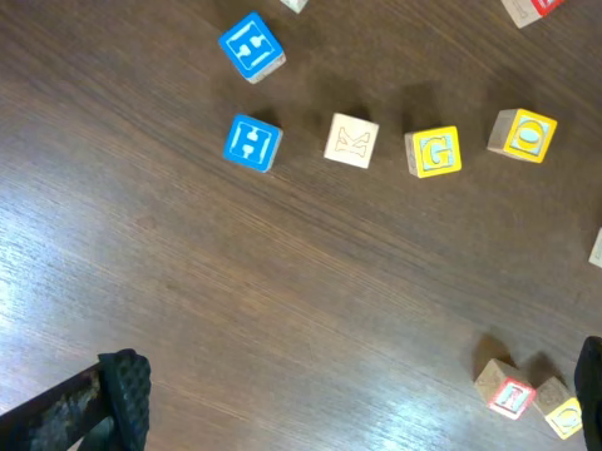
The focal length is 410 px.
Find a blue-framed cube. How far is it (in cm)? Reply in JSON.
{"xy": [256, 137], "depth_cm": 26.6}
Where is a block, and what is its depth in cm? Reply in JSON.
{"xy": [251, 45], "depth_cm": 25.4}
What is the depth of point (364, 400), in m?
0.350
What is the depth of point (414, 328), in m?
0.338
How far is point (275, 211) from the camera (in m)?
0.308
